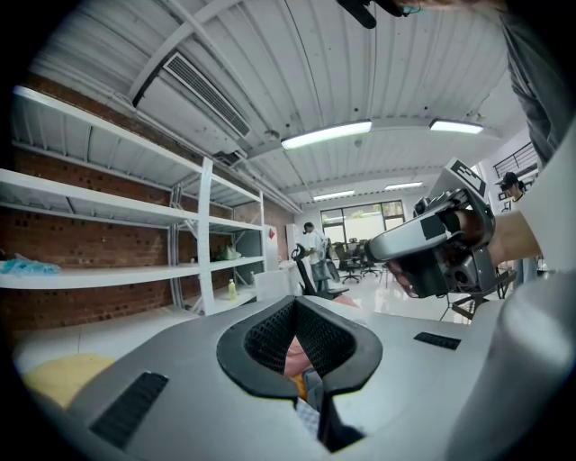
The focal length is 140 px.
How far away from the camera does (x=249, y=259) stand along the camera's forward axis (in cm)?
163.2

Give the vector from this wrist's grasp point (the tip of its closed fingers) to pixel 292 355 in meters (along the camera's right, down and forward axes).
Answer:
(-0.005, 0.369, 0.250)

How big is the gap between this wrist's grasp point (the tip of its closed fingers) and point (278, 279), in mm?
1666

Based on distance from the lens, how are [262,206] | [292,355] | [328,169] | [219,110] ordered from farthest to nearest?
[328,169] > [262,206] > [219,110] > [292,355]

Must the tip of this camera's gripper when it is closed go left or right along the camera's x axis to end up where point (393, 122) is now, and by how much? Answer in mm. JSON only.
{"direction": "right", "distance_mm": 1567}

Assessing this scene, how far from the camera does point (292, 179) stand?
366.1 cm

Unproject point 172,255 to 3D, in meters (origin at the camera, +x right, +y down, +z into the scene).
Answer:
(-1.277, 0.281, 1.180)

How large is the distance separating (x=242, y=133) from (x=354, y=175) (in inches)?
124.86

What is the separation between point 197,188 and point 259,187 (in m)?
1.679

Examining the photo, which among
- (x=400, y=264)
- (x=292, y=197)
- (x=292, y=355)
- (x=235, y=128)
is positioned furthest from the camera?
(x=292, y=197)

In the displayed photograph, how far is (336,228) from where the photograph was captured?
5.119 metres

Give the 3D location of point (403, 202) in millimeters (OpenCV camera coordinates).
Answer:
(4513, -1090, 4502)

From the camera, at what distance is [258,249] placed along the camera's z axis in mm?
2029

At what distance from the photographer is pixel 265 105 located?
1.407 m

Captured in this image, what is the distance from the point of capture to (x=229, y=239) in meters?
2.161

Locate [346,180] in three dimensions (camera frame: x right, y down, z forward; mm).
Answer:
(1571, -1396, 3620)

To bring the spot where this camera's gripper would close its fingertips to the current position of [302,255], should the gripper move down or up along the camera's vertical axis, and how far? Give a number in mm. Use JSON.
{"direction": "down", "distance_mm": 261}

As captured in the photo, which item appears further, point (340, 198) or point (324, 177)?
point (340, 198)

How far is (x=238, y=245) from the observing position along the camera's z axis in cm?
214.2

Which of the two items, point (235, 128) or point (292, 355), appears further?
point (235, 128)

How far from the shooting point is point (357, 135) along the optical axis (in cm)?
202.2

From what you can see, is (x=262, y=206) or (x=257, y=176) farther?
(x=257, y=176)

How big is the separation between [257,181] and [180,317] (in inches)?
103.33

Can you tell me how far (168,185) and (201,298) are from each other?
4.159 ft

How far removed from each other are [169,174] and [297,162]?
2.460 metres

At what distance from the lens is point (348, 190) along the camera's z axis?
3867 millimetres

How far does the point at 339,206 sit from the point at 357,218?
0.838 m
